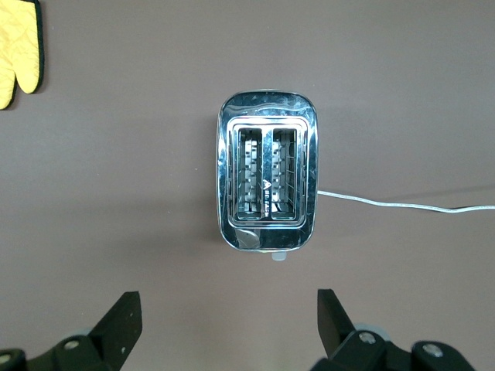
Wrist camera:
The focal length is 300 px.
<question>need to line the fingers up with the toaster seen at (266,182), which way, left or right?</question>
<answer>right</answer>
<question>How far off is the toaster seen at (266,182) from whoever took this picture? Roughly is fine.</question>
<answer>456mm</answer>
